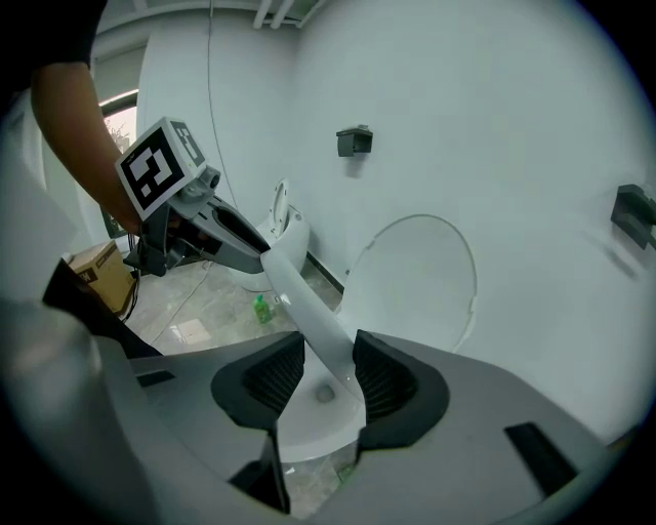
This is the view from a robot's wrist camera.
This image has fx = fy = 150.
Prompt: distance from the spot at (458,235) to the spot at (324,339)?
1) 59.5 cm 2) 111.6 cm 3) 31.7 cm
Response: 3

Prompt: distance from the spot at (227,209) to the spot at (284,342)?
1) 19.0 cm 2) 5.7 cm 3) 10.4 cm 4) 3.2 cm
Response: 1

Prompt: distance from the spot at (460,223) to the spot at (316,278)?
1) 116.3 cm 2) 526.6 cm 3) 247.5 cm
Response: 1

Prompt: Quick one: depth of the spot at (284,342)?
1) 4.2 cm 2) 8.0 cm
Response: 2

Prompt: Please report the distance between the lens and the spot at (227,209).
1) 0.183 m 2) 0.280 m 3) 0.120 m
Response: 1

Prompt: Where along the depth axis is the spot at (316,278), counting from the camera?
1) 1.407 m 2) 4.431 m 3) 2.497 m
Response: 1

